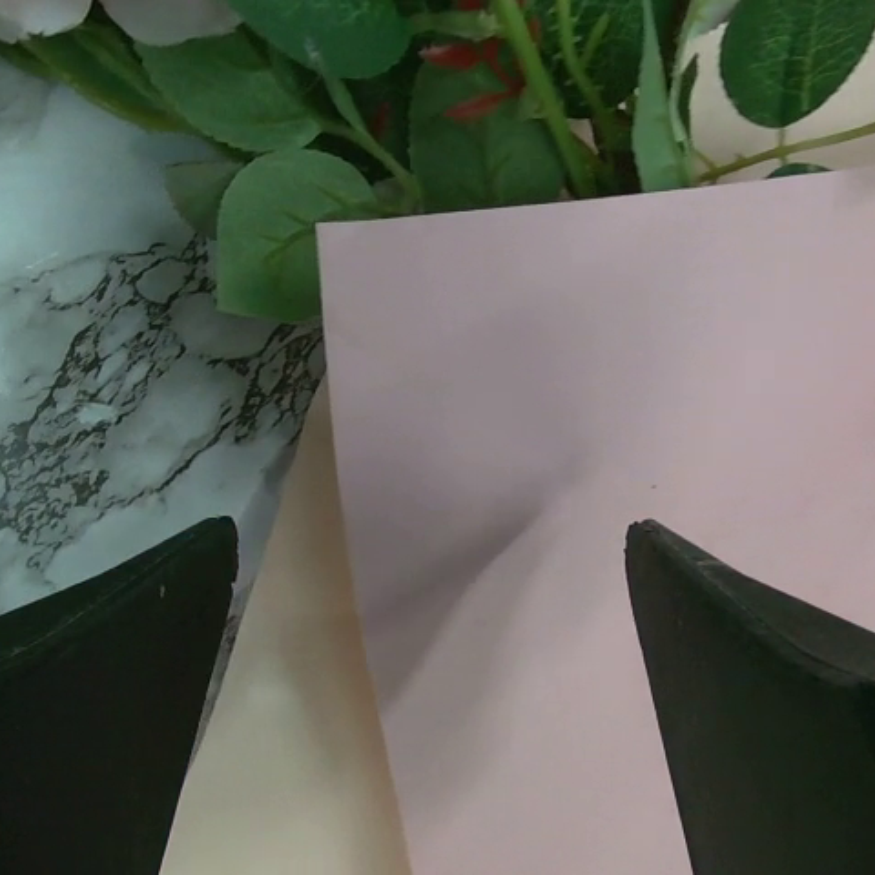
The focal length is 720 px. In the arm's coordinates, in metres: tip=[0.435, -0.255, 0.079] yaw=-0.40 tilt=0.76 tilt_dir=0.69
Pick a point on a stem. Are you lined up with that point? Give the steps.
Stem: pixel (566, 141)
Where the gripper would land if lowered straight down: (421, 530)
Gap right in the picture ~ 0.032 m
Gap up in the picture ~ 0.080 m
Picture right, in the arm's axes = (cos(yaw), sin(yaw)) = (cos(-0.40), sin(-0.40)) = (0.921, -0.389)
Picture up, in the arm's axes = (-sin(yaw), cos(yaw)) = (0.389, 0.921)
Move = gap right * picture right + gap up * picture up = 0.032 * (0.921, -0.389) + 0.080 * (0.389, 0.921) = (0.061, 0.061) m
Target = tip + move = (0.435, -0.255) + (0.061, 0.061) = (0.496, -0.194) m
Length of the move = sqrt(0.061**2 + 0.061**2) = 0.086 m
Lined up (within 0.02 m)? 0.086 >= 0.02, so no
